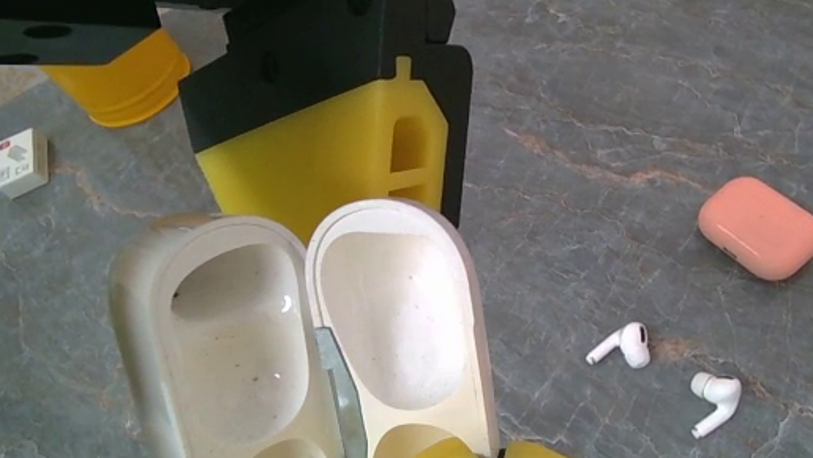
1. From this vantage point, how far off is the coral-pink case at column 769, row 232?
around 31.9 centimeters
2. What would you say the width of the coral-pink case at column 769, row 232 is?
around 5.8 centimeters
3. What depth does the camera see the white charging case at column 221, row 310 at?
around 8.2 centimeters
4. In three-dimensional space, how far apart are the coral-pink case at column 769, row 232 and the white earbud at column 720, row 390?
around 8.9 centimeters
